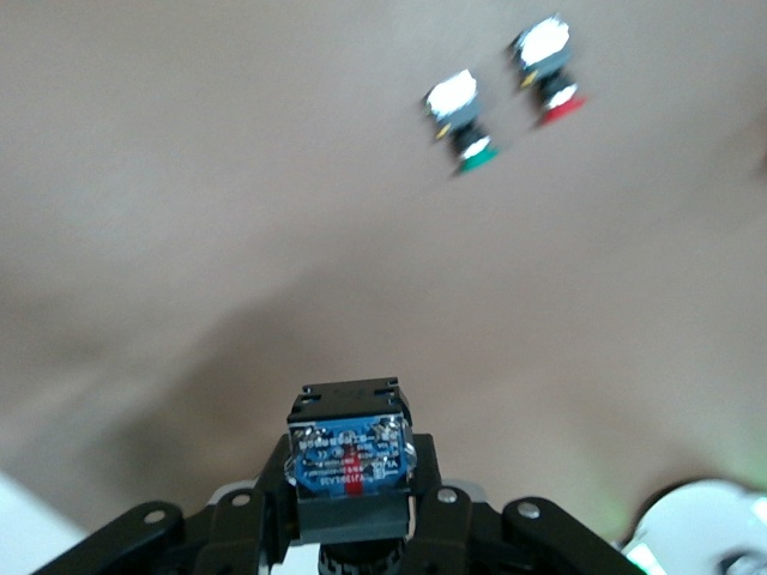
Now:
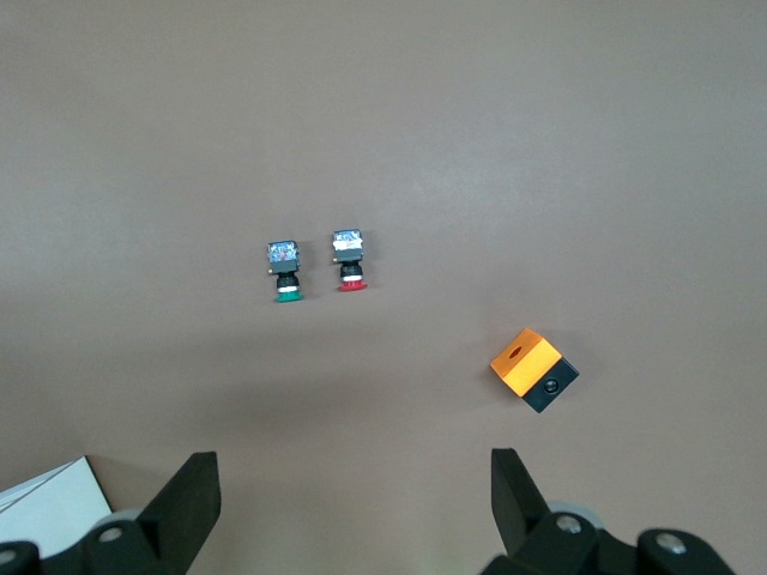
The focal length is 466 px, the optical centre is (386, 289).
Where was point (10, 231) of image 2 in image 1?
[62, 222]
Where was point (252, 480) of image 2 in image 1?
[491, 411]
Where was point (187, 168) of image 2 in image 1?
[262, 27]
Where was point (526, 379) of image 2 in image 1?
out of view
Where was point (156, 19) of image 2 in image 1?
out of view
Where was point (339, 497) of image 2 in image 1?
[602, 391]
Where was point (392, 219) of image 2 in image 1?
out of view
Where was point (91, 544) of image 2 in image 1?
on the gripper
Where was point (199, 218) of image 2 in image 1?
[308, 98]
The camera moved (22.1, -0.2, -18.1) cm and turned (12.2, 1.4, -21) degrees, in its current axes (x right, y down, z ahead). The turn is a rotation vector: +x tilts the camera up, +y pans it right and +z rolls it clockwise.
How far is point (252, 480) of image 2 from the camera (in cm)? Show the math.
In image 1: (491, 411)
Lens distortion: small
With the camera's turn undone = (491, 411) rotated by (-12.2, -1.4, 21) degrees = (414, 554)
Shift in x = 414 − 252 = 162 px
Pixels from centre = 414 − 386 = 28 px
Depth = (focal length × move right − pixels from centre × move ahead) / shift = (466 × 22.1 − 28 × (-18.1)) / 162 = (10298.6 − (-506.8)) / 162 = 10805.4 / 162 = 66.7 cm
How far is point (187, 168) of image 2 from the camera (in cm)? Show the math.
In image 1: (262, 27)
Lens distortion: small
With the camera's turn undone = (262, 27) rotated by (-12.2, -1.4, 21) degrees = (339, 117)
Shift in x = 339 − 187 = 152 px
Pixels from centre = 339 − 386 = -47 px
Depth = (focal length × move right − pixels from centre × move ahead) / shift = (466 × 22.1 − (-47) × (-18.1)) / 152 = (10298.6 − 850.7) / 152 = 9447.9 / 152 = 62.2 cm
